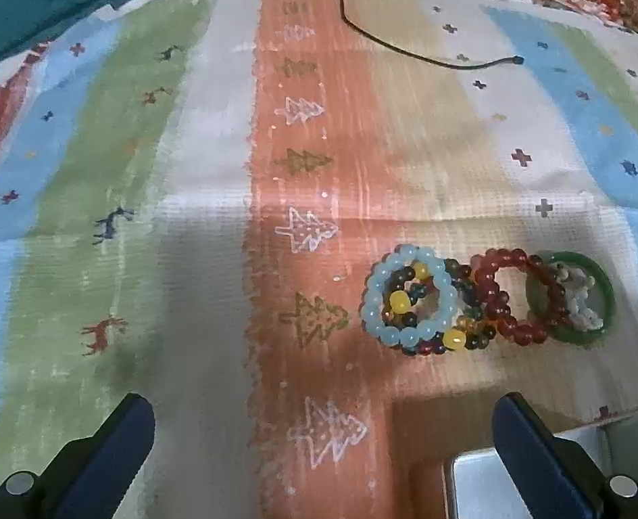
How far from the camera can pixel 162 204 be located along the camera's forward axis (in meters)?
0.287

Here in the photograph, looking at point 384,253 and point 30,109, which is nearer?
point 384,253

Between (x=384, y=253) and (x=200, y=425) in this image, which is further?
(x=384, y=253)

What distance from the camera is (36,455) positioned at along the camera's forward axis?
0.192m

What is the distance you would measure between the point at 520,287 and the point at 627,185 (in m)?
0.194

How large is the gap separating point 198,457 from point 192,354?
0.199 feet

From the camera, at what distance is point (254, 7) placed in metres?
0.453

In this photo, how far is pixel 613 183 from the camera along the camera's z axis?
0.321 meters

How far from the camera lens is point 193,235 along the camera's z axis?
27.5cm

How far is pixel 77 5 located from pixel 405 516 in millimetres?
706

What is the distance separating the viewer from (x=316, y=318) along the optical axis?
0.816 ft

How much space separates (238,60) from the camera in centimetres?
38.8

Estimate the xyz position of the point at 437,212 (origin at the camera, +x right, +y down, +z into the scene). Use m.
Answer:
(0.087, -0.035, 0.297)

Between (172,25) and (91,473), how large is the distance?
20.19 inches

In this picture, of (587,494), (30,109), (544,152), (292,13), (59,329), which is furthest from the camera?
(292,13)

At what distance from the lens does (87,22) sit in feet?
1.445

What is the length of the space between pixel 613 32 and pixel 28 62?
937 millimetres

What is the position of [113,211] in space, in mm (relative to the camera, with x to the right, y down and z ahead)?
(-153, -37, 283)

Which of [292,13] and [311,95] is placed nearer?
[311,95]

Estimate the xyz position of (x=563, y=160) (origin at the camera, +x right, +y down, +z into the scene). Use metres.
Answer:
(0.226, -0.096, 0.332)

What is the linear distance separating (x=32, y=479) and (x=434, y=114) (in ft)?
1.248

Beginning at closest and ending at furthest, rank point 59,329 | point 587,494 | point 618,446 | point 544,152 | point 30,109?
point 587,494 < point 618,446 < point 59,329 < point 544,152 < point 30,109

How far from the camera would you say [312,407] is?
21.6cm
